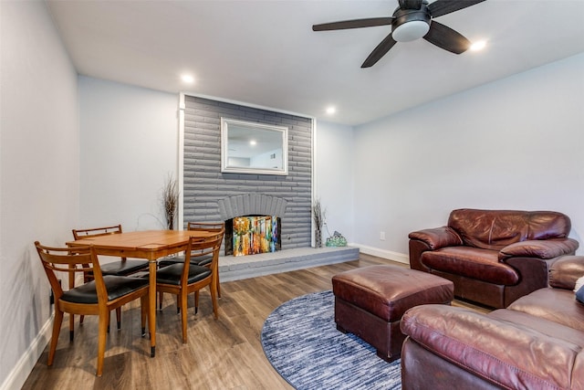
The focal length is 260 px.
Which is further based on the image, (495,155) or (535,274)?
(495,155)

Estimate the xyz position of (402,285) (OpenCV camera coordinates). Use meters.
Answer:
(0.76, 0.62, 1.82)

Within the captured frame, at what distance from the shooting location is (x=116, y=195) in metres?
3.27

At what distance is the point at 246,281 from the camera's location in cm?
334

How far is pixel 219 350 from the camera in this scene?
185 centimetres

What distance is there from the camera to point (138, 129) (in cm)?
341

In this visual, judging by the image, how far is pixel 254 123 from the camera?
13.4 feet

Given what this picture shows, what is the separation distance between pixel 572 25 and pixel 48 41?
165 inches

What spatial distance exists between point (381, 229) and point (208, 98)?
11.5 feet

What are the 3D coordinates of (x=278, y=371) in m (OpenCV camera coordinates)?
(-0.08, 1.09, 1.63)

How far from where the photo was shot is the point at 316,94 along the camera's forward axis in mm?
3619

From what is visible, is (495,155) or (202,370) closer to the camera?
(202,370)

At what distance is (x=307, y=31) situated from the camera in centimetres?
224

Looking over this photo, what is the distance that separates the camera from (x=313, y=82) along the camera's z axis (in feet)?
10.7

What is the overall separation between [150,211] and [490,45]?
4141 mm

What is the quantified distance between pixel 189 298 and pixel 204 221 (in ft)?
3.93

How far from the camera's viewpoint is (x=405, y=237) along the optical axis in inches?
167

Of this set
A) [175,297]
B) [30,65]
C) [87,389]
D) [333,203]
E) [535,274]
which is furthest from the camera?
[333,203]

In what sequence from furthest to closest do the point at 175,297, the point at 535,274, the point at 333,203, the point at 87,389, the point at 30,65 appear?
1. the point at 333,203
2. the point at 175,297
3. the point at 535,274
4. the point at 30,65
5. the point at 87,389

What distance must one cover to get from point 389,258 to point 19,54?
186 inches

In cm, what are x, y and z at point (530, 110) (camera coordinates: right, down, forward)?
(264, -94, 292)

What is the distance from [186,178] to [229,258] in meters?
1.26

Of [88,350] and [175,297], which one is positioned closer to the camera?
[88,350]
